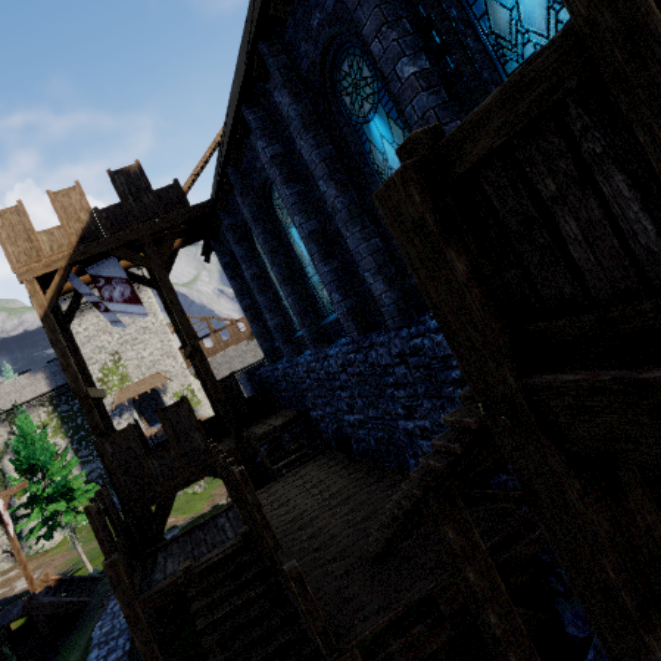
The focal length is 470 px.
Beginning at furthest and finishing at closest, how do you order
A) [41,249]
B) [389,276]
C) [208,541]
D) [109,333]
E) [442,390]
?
1. [109,333]
2. [41,249]
3. [208,541]
4. [389,276]
5. [442,390]

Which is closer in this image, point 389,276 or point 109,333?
point 389,276

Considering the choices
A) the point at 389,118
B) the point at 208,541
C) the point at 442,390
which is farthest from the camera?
the point at 208,541

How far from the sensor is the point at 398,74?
234 inches

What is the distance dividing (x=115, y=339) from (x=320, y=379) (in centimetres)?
3839

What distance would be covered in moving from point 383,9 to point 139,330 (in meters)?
45.6

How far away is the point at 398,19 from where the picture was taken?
583cm

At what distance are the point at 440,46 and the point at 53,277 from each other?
1460cm

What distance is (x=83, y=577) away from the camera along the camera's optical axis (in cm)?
2454

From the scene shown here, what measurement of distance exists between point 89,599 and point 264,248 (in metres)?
20.1

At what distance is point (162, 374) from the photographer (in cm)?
4619

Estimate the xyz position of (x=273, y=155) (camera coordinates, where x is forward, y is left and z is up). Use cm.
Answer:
(1044, 133, 399)

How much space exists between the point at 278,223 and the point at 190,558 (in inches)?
343

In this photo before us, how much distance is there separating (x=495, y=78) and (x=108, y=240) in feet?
42.8

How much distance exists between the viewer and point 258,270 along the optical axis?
16.1m

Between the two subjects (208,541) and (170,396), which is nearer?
(208,541)

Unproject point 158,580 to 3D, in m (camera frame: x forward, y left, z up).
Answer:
(10.55, 3.94, -5.66)

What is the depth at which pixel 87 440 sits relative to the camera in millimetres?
46094

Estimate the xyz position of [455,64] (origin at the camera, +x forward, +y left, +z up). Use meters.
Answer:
(5.71, -1.47, 3.19)

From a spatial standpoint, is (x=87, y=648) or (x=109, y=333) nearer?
(x=87, y=648)

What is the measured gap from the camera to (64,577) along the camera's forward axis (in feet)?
79.6

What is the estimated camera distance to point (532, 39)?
4.91 m

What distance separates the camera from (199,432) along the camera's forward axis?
48.8ft
